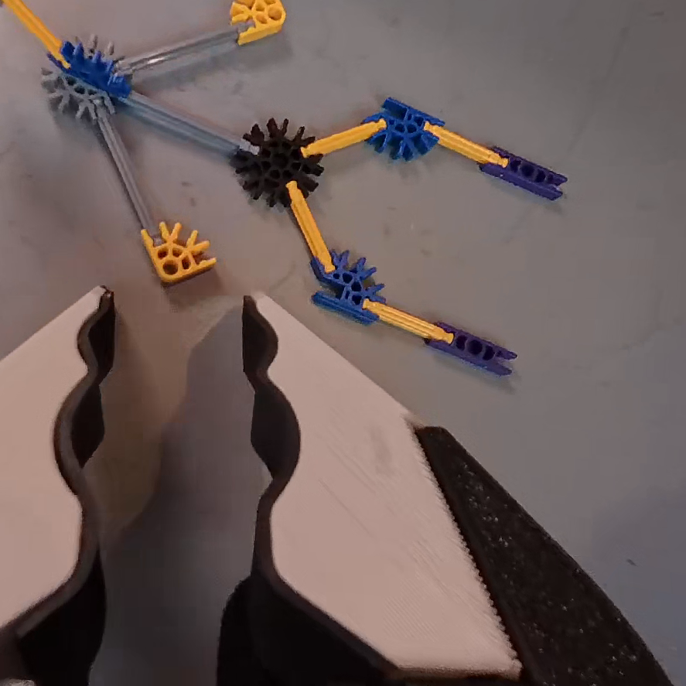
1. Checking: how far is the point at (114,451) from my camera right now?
0.140 m
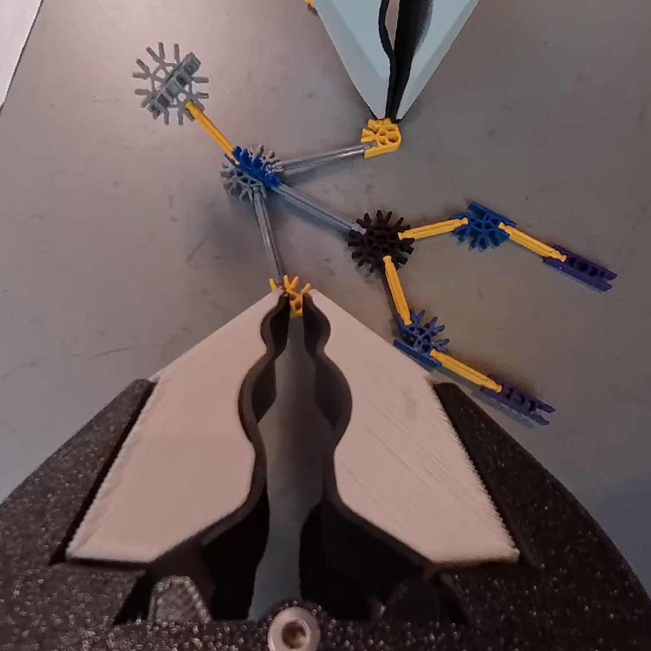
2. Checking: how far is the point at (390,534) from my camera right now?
0.066 m
